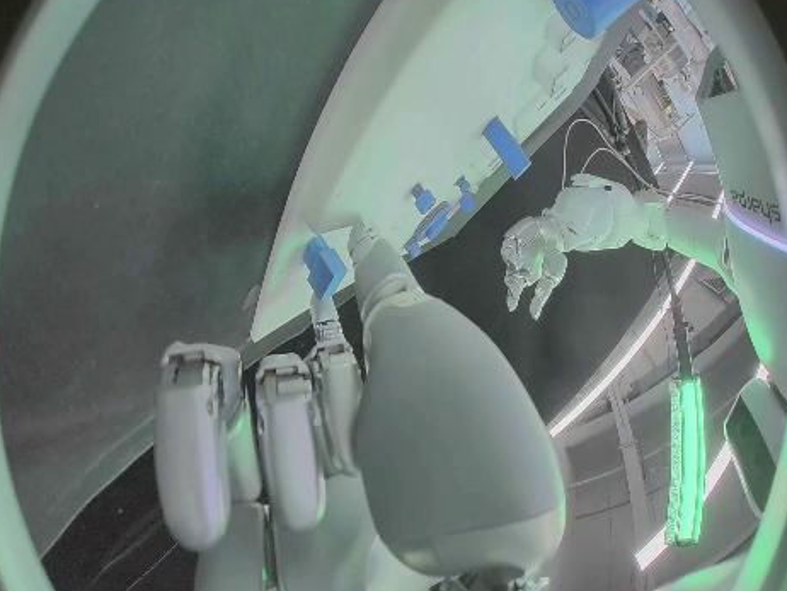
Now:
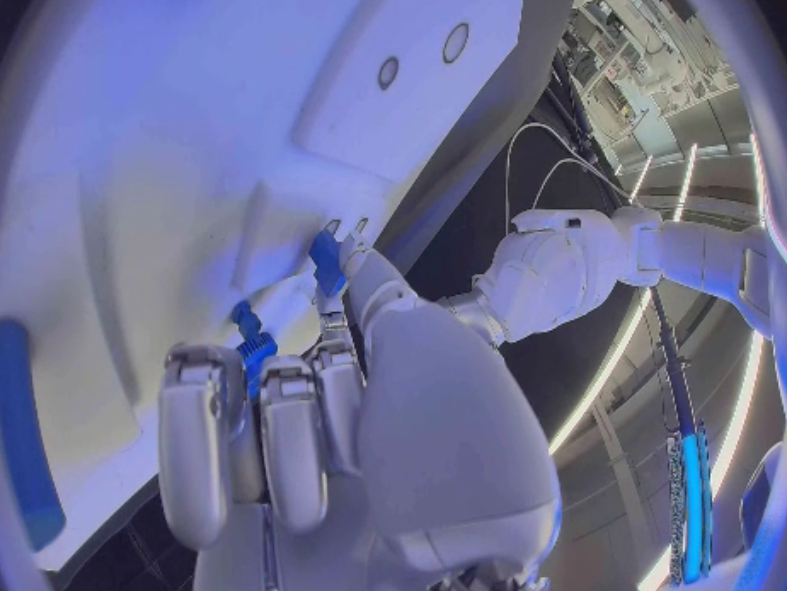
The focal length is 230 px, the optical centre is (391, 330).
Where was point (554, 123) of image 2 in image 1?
[597, 118]
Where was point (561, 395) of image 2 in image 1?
[582, 359]
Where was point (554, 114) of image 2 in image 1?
[598, 110]
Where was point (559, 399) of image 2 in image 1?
[581, 361]
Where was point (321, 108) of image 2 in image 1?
[523, 113]
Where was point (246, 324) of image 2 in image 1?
[462, 187]
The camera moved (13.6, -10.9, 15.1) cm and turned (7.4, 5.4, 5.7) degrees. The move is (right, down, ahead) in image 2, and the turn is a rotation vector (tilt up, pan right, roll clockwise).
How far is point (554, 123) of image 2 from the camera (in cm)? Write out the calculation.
Match in image 1: (597, 118)
Lens distortion: too large to triangulate
Depth by eye ≈ 46.4 cm
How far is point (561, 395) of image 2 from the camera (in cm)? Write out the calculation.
Match in image 1: (582, 359)
Lens distortion: too large to triangulate
Depth by eye ≈ 103.4 cm
